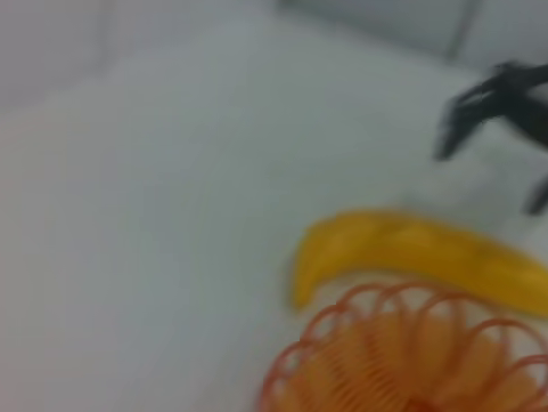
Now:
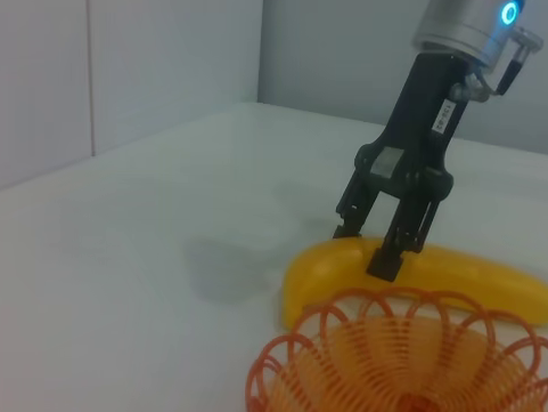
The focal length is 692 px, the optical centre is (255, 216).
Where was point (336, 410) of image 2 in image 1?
out of view
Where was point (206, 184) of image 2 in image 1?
[216, 123]
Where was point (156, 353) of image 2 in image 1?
[160, 329]
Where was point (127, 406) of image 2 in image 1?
[130, 392]
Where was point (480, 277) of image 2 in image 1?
[494, 267]
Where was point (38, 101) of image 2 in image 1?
[42, 21]
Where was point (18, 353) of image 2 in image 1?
[20, 321]
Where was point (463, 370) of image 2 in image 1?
[470, 377]
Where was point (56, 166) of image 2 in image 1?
[59, 90]
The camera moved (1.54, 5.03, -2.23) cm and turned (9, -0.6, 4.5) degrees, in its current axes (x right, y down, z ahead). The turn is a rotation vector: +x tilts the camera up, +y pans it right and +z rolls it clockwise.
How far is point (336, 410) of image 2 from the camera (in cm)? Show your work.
Same point in image 1: out of view, so can't triangulate
Depth by eye: about 33.9 cm
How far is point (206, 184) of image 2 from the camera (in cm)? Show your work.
Same point in image 1: (216, 123)
Lens distortion: small
Without the rotation = (216, 123) rotated by (-9, 0.6, -4.5) degrees = (221, 235)
Shift in y = 235 - 184 = 51 px
Pixels from centre = 235 - 216 = 19 px
Depth = (focal length * move down - pixels from centre * move ahead) / shift = (692 * 5.03 - 19 * (-2.23)) / 51 = (3480.76 - (-42.37)) / 51 = 3523.13 / 51 = 69.1 cm
